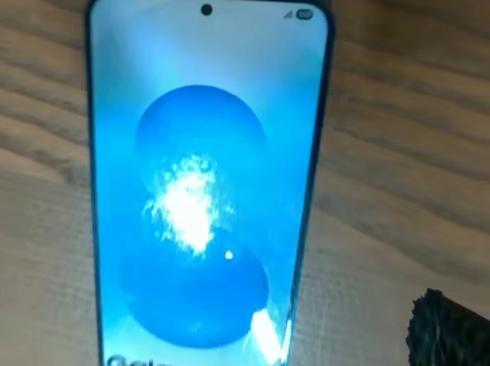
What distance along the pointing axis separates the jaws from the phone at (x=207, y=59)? approximately 0.061 meters
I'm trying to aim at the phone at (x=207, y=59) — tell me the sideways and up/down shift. 0.003 meters right, 0.043 meters up
